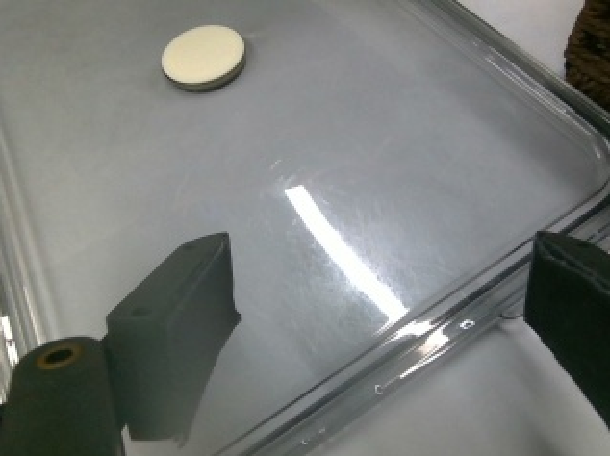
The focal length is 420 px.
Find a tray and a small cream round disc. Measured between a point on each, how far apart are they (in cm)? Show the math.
Tray: pixel (393, 149), depth: about 14.8 cm
Small cream round disc: pixel (204, 54), depth: about 17.4 cm
Offset across the image: about 8.8 cm
Depth offset = 17.4 - 14.8 = 2.6 cm
Straight-line distance = sqrt(offset across the image^2 + depth offset^2) = sqrt(8.8^2 + 2.6^2) = 9.2 cm
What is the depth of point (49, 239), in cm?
14.4
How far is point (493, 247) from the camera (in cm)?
12.6
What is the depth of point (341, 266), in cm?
12.8
